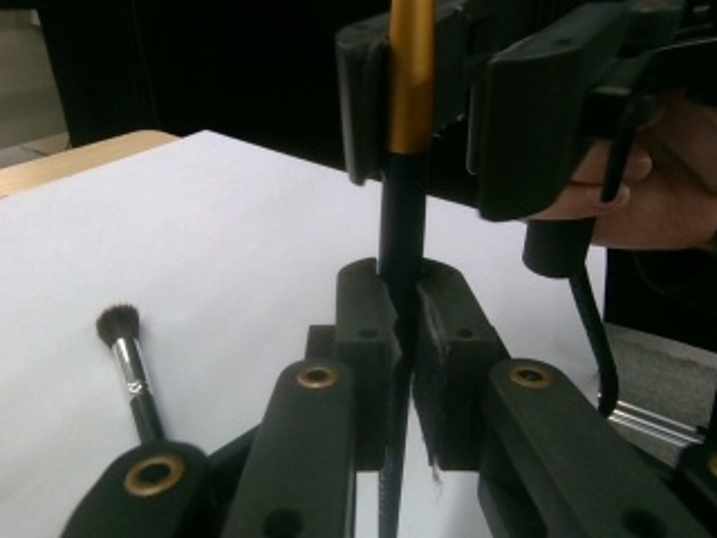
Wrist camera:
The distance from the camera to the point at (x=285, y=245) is 41 cm.
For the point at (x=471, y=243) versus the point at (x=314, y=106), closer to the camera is the point at (x=471, y=243).
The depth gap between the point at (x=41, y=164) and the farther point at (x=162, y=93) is 86 cm.
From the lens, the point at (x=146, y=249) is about 38 cm away.
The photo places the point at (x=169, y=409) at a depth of 26 cm.
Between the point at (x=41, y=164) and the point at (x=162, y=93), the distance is 96 cm.
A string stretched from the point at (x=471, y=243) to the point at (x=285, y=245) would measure 17 cm.
